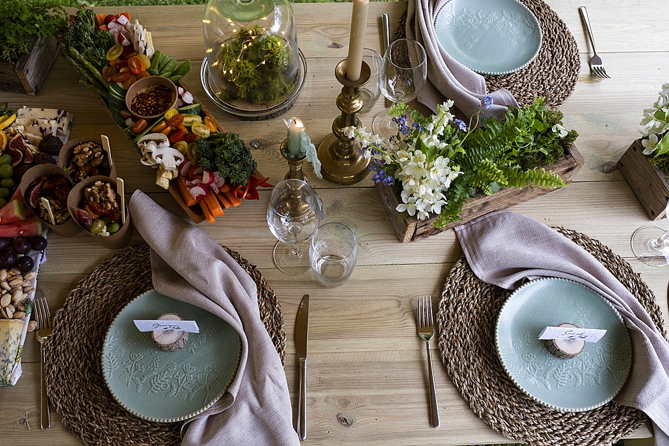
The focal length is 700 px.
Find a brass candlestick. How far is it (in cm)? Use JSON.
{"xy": [336, 142], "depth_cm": 112.9}
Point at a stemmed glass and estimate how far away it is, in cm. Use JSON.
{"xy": [400, 79], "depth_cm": 113.5}
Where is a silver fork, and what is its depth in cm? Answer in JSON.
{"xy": [427, 337], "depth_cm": 102.9}
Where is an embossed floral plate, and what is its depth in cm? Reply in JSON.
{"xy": [164, 370], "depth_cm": 98.7}
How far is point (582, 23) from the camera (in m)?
1.303
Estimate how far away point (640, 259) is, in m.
1.105
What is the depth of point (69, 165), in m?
1.080
